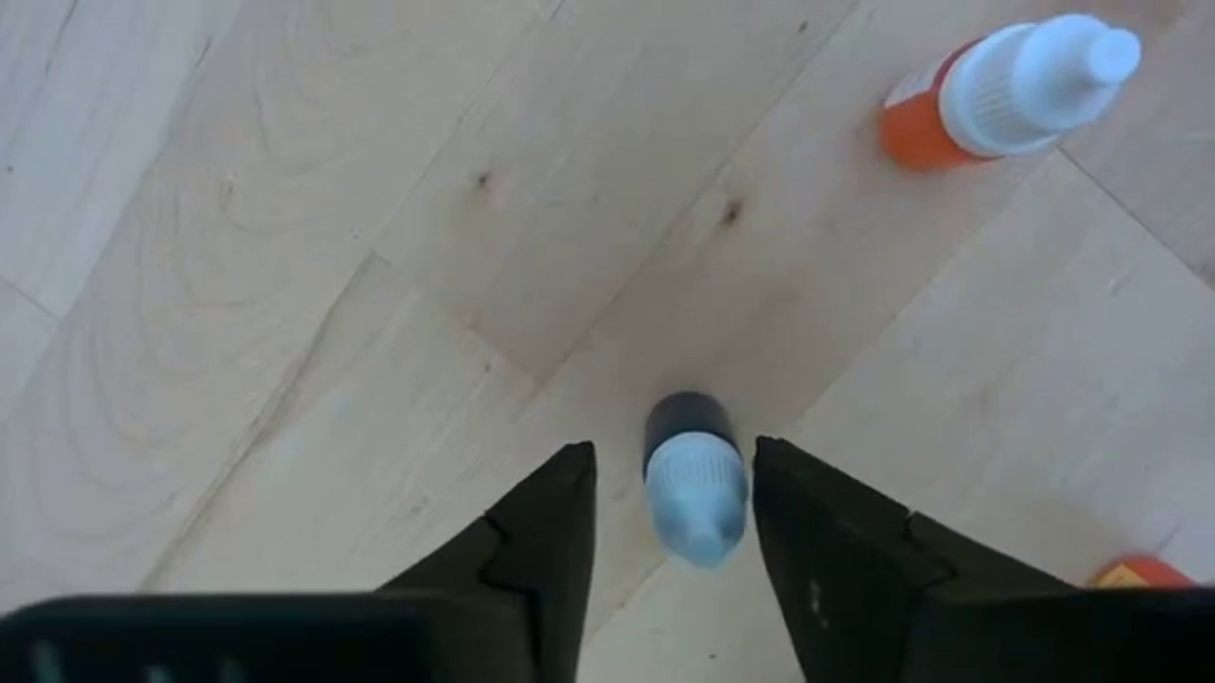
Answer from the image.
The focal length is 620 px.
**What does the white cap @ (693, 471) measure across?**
15 millimeters

